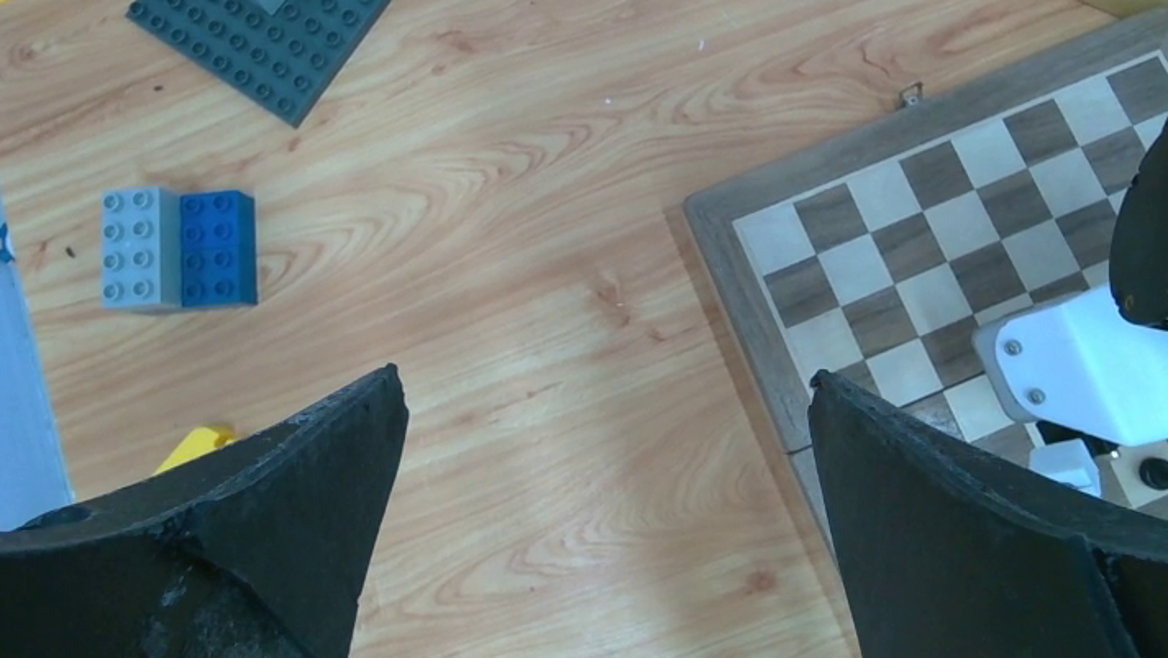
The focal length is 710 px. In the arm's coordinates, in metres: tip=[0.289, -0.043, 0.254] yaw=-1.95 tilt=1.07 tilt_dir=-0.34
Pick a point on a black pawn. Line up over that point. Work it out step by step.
Black pawn: at (1163, 478)
Where the gripper would land: (637, 409)
Offset right in the image ~ 0.258 m
Offset up in the image ~ -0.032 m
Image right, in the arm's axes = (cos(yaw), sin(yaw)) = (cos(-1.95), sin(-1.95)) = (-0.370, -0.929)
Image up, in the arm's axes = (-sin(yaw), cos(yaw)) = (0.929, -0.370)
Move = offset right * image right + offset up * image up = 0.258 * (-0.370, -0.929) + (-0.032) * (0.929, -0.370) = (-0.125, -0.228) m
Target = tip + move = (0.289, -0.043) + (-0.125, -0.228) = (0.164, -0.271) m
Distance to move = sqrt((-0.125)**2 + (-0.228)**2) = 0.260 m
Lined up before the move (within 0.02 m)? 0.260 >= 0.02, so no
